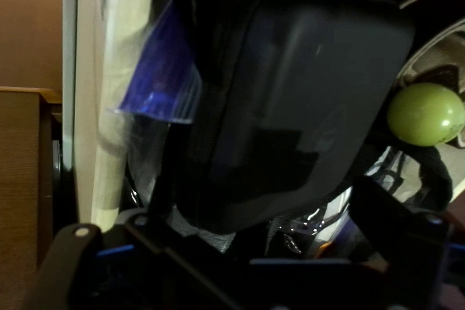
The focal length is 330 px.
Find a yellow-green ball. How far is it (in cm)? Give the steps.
Location: (425, 112)
Edge pixels: (426, 83), (426, 145)
Apparent span = 145 - 83 = 62 px
Physical span ~ 3.6 cm
Distance from the camera = focal length * physical span / apparent span = 330 * 3.6 / 62 = 19.2 cm
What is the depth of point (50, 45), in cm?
40.4
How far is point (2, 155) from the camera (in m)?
0.255
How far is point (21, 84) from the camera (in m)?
0.334
